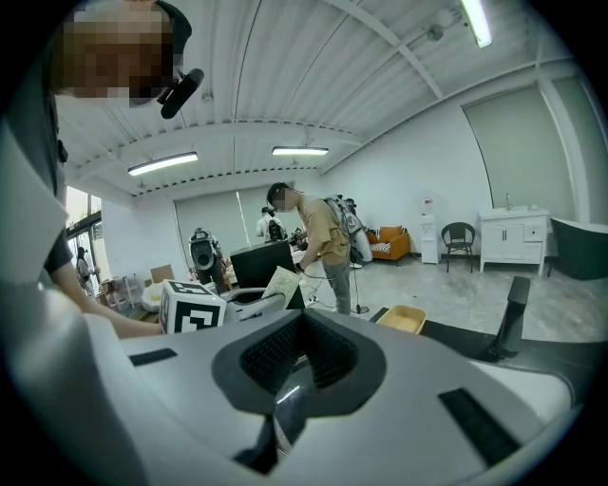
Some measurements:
I'm wondering how far pixel column 330, row 215 is from pixel column 190, row 172. [metres] Roughly is fine. Answer in JSON. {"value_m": 3.6}
Which of pixel column 431, row 232 or pixel column 257, row 146 is the shorter distance from the camera? Answer in JSON. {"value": "pixel column 431, row 232"}
distance camera pixel column 330, row 215
[metres] Roughly is fine. Answer in JSON. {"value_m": 1.1}
Can you measure pixel column 257, row 146 to pixel column 310, row 291? [metres] Roughly is fine. Answer in JSON. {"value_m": 3.1}
